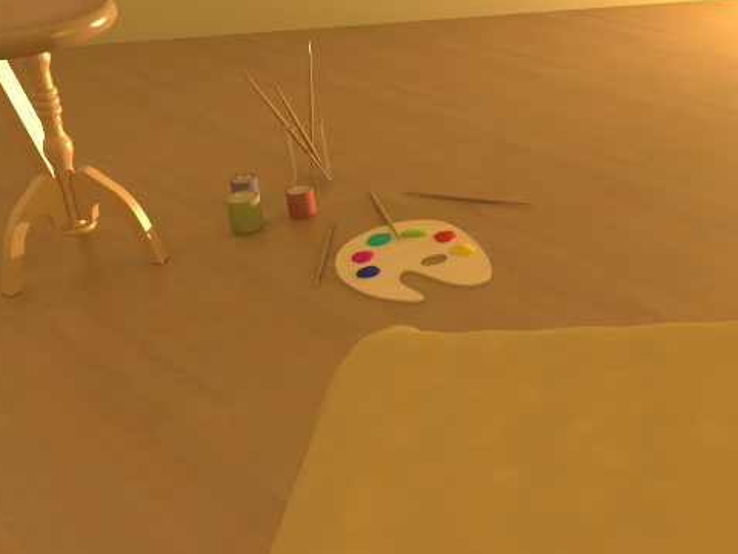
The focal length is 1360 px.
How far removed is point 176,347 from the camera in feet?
8.45

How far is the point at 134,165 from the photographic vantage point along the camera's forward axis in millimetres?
3481

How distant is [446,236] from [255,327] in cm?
46

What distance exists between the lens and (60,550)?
2.06 m

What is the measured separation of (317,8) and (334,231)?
163cm

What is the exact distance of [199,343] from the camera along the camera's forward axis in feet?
8.45

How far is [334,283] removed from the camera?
272 centimetres

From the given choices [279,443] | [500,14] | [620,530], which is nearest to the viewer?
[620,530]

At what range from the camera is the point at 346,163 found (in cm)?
329

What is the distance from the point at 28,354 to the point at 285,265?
0.53 meters

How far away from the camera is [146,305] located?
2.75 meters

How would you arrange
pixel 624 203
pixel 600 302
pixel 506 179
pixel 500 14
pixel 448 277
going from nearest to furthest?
pixel 600 302 < pixel 448 277 < pixel 624 203 < pixel 506 179 < pixel 500 14

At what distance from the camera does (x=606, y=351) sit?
1496 millimetres

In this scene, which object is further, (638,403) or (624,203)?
(624,203)

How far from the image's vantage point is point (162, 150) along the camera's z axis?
3557 mm

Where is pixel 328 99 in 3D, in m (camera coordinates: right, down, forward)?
(-0.11, -0.49, 3.75)

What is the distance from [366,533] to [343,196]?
1887mm

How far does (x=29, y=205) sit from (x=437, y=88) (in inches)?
50.4

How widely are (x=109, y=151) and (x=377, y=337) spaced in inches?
84.2

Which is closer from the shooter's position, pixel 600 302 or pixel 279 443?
pixel 279 443

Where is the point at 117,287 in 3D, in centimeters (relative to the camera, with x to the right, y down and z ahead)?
(-51, 2, 285)

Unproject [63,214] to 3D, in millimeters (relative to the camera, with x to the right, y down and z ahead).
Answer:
(-633, -132, 2911)
